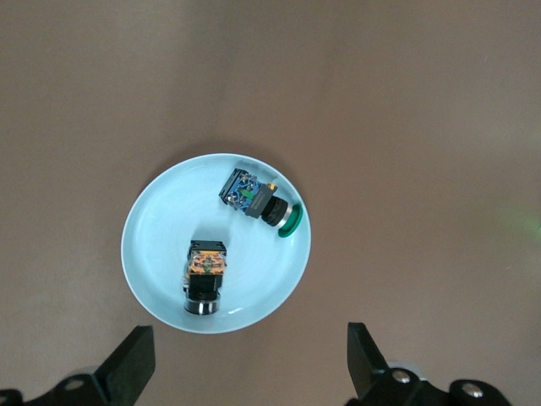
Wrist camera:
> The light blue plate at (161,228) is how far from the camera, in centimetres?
31.4 centimetres.
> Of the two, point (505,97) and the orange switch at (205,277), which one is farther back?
Point (505,97).
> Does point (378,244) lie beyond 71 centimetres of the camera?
No.
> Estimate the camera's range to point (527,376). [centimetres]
55.9 centimetres.
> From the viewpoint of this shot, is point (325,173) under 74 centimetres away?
Yes.
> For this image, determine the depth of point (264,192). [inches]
12.1 inches.
